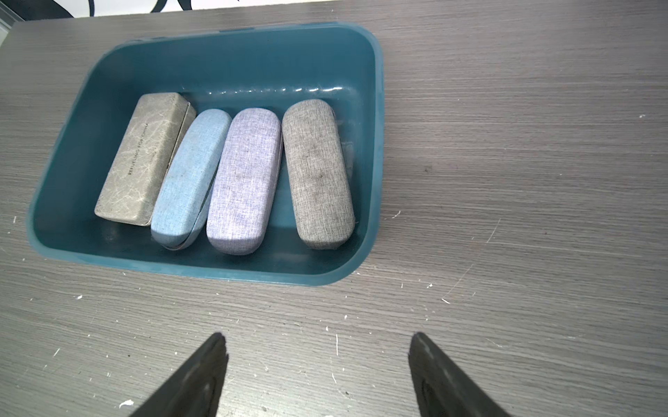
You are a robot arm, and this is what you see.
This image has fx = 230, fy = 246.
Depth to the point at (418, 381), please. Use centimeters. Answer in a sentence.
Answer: Along the camera's viewing axis, the point at (418, 381) is 9.0 cm out.
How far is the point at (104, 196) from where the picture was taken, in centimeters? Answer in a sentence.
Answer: Seen from the camera, the point at (104, 196) lies at a depth of 25.9 cm.
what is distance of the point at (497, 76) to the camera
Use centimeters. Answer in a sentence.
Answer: The estimated depth of the point at (497, 76) from the camera is 27.3 cm.
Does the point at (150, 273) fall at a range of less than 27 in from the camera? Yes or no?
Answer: Yes
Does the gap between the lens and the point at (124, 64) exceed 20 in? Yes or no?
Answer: No
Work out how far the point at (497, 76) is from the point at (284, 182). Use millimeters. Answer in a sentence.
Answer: A straight line from the point at (497, 76) to the point at (284, 182) would be 275 mm long.
